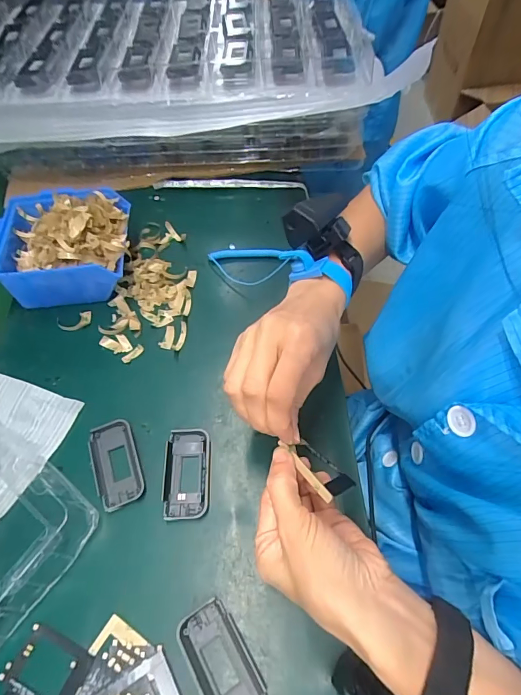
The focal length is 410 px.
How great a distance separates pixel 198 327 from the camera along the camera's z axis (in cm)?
44.3

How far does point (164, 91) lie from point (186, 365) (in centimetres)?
33.1

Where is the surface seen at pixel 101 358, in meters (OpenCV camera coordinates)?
(-0.166, 0.011, 0.426)

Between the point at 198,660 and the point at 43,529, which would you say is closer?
the point at 198,660

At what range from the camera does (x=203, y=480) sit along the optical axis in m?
0.352

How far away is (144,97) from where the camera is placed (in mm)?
487

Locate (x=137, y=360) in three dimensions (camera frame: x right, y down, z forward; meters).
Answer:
(-0.128, 0.014, 0.424)

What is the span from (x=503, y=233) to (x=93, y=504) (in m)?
0.367

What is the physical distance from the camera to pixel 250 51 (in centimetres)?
50.5

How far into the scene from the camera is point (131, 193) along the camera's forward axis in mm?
563

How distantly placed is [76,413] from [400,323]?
12.55 inches

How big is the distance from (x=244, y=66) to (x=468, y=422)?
0.449 m

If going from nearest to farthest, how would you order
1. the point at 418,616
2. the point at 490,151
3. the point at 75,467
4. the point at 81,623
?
the point at 418,616 → the point at 490,151 → the point at 81,623 → the point at 75,467

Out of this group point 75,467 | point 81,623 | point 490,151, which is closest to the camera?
point 490,151

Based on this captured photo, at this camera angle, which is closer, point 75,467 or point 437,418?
point 437,418

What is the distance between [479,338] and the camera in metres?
0.266

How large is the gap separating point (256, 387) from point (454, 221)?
0.642 feet

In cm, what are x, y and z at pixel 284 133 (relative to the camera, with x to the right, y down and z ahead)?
(3.1, -26.8, 51.4)

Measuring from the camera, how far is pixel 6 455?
14.47 inches

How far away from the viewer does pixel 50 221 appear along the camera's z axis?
1.461 feet

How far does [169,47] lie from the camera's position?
52.8cm

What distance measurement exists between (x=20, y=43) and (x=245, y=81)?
1.007 feet

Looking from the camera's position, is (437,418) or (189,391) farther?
(189,391)
